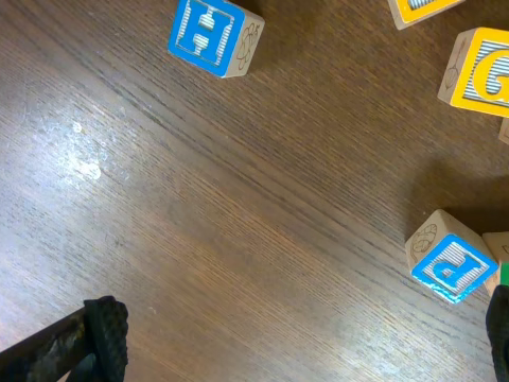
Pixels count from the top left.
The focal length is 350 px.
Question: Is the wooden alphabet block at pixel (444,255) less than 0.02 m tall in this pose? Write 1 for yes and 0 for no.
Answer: 0

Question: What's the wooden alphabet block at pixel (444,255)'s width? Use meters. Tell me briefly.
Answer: Looks like 0.040 m.

